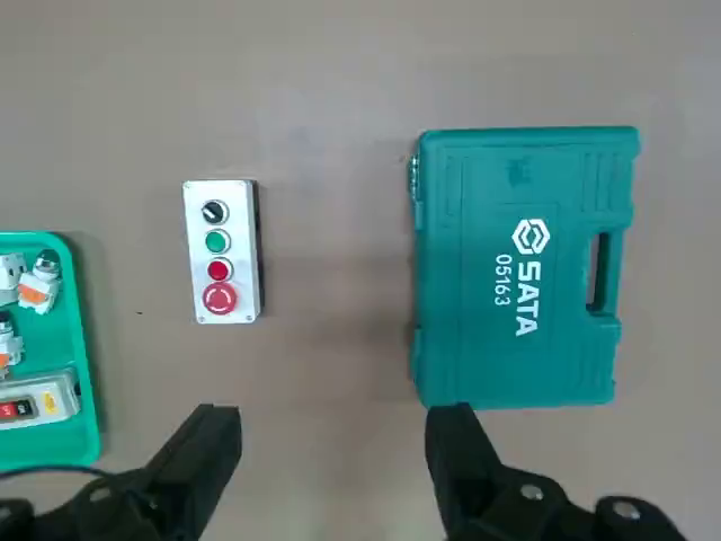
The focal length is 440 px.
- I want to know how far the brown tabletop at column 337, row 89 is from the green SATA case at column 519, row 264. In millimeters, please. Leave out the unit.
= 307
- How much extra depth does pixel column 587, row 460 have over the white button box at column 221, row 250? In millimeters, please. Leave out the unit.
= 154
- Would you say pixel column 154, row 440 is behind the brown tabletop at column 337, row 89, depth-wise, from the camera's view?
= Yes
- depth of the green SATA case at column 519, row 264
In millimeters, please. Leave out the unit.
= 517
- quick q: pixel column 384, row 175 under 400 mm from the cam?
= No
